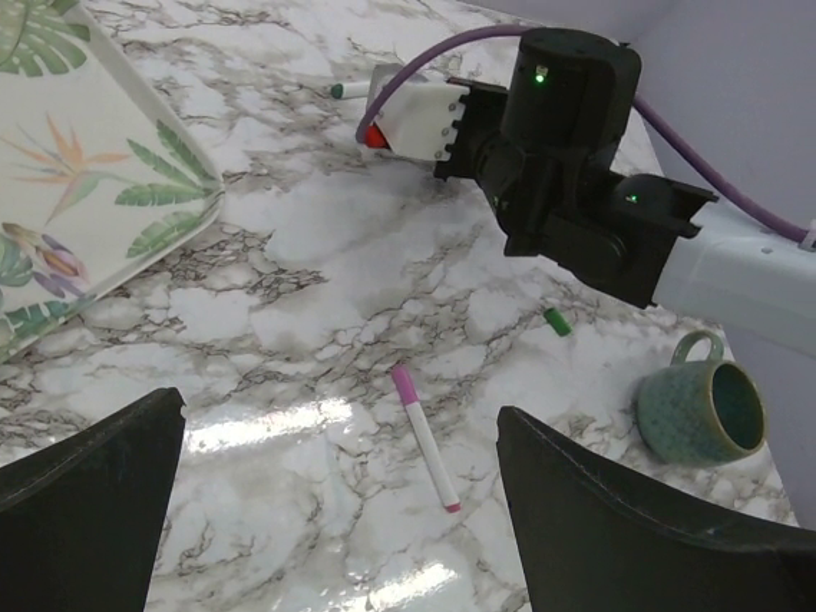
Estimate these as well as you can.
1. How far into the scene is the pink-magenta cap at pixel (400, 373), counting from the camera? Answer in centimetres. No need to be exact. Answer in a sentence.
The distance from the camera to the pink-magenta cap at pixel (400, 373) is 46 cm.
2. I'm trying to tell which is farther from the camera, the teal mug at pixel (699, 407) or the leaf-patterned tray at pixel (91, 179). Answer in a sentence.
Depth comparison of the teal mug at pixel (699, 407) and the leaf-patterned tray at pixel (91, 179): the farther is the teal mug.
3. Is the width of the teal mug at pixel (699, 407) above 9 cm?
Yes
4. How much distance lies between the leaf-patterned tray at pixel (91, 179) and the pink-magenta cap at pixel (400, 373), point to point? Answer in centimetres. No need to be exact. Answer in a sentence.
The actual distance between the leaf-patterned tray at pixel (91, 179) and the pink-magenta cap at pixel (400, 373) is close to 27 cm.
